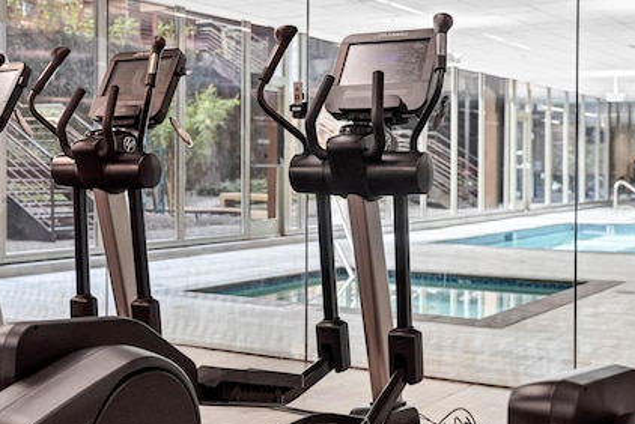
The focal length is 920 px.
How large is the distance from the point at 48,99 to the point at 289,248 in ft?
8.47

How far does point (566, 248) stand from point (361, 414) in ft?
6.06

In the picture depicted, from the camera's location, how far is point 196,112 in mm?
6040

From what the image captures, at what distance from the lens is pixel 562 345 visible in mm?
4740

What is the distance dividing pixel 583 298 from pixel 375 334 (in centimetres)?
227

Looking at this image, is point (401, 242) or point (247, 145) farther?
point (247, 145)

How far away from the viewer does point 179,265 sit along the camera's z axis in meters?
6.15

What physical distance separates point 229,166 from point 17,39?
2.41 m

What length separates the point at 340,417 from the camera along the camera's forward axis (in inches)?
129

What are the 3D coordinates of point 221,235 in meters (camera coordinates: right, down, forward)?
(-0.63, 0.15, 6.08)

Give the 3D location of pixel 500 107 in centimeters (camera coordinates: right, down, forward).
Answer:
(105, -60, 527)

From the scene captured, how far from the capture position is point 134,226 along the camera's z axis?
3.75 metres

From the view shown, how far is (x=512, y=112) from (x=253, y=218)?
5.70ft

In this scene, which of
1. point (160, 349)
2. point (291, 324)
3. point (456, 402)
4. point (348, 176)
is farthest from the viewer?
point (291, 324)

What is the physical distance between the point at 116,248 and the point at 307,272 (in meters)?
1.60

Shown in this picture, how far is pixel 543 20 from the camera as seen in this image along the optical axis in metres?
4.73

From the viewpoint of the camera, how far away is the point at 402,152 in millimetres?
3214

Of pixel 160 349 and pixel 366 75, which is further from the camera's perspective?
pixel 366 75

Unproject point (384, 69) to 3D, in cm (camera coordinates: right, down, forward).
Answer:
(24, -51, 332)

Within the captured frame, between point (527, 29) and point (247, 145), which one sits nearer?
point (527, 29)

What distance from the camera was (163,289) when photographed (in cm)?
608

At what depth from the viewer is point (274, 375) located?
3.35m

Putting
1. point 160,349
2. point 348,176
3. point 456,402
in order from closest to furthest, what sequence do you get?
point 160,349 → point 348,176 → point 456,402
